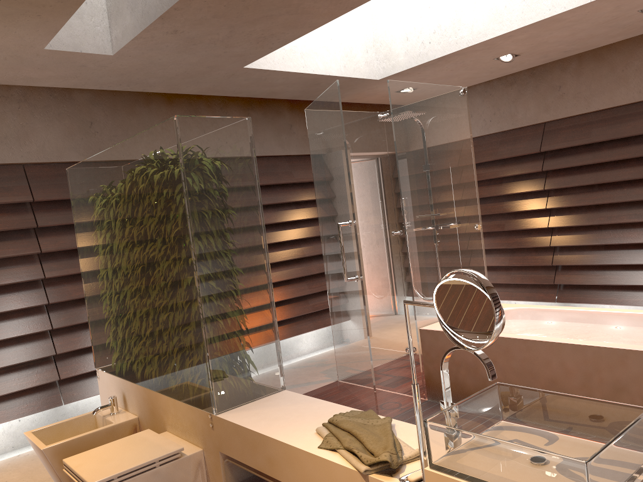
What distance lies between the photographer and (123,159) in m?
2.61

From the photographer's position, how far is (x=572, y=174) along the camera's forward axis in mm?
5351

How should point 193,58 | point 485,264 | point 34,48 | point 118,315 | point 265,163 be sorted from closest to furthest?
1. point 118,315
2. point 34,48
3. point 193,58
4. point 485,264
5. point 265,163

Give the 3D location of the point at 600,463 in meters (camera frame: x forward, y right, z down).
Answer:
(1.12, 0.56, 0.45)

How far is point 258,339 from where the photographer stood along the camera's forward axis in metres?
2.37

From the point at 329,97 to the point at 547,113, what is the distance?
278cm

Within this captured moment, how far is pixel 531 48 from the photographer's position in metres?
4.56

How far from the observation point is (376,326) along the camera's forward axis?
482cm

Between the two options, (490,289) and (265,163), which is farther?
(265,163)

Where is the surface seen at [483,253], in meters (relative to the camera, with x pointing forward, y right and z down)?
(4.37, 1.27, 0.10)

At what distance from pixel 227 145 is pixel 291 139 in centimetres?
343

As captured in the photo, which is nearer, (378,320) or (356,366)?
(356,366)

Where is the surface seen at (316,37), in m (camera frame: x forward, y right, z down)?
(4.56, -0.04, -1.66)

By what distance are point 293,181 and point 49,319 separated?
2549 mm

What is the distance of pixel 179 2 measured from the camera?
2.79 m

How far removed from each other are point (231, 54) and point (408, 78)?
1956mm

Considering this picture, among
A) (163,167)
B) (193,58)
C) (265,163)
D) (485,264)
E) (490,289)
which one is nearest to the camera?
(490,289)

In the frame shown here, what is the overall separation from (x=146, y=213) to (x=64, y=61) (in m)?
1.62

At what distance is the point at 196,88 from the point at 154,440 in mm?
3018

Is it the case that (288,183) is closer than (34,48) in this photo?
No

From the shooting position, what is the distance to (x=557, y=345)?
3068 millimetres

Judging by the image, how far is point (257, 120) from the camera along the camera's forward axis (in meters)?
5.42

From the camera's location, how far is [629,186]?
4993mm
